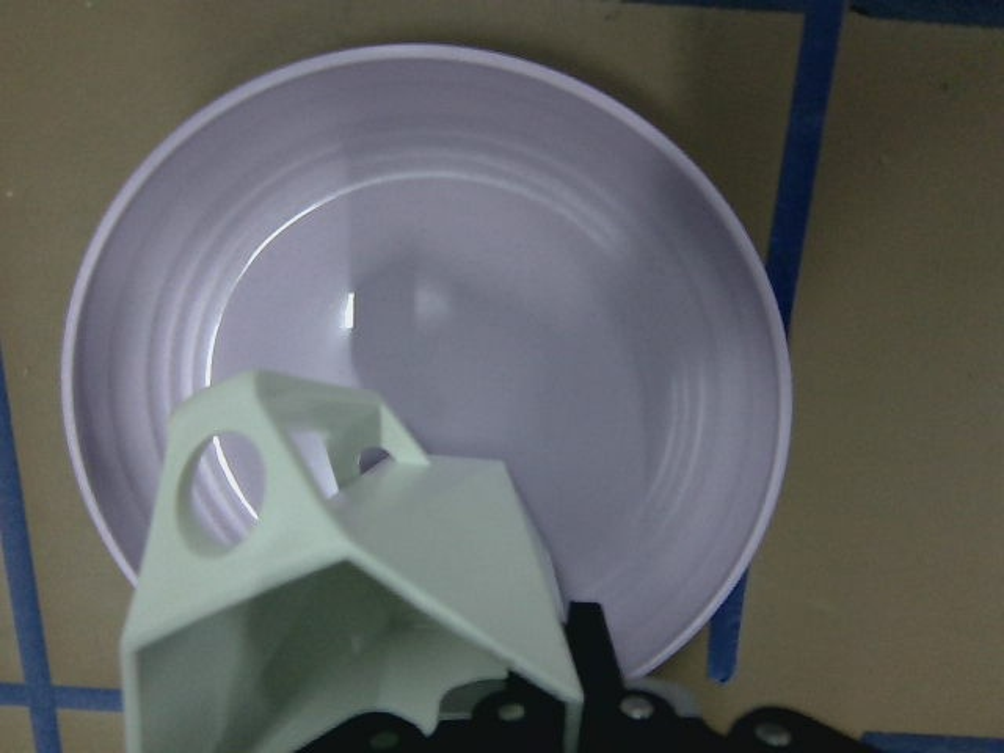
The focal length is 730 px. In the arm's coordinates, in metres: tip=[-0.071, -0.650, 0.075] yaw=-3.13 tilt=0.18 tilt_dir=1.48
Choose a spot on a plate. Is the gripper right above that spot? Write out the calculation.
Plate: pixel (444, 228)
Spot straight below the gripper: (549, 498)
Gap right in the image ≈ -0.030 m
Gap up in the image ≈ 0.084 m
Image right, in the arm's axes = (cos(yaw), sin(yaw)) = (cos(-3.13), sin(-3.13)) = (-1.000, -0.012)
Image up, in the arm's axes = (-sin(yaw), cos(yaw)) = (0.012, -1.000)
Move = gap right × image right + gap up × image up = -0.030 × (-1.000, -0.012) + 0.084 × (0.012, -1.000) = (0.031, -0.084) m
Goal = tip + move = (-0.071, -0.650) + (0.031, -0.084) = (-0.040, -0.734) m
Distance to move = √(0.031² + (-0.084)²) = 0.090 m
Lined up (within 0.02 m)? 0.090 ≥ 0.02, so no
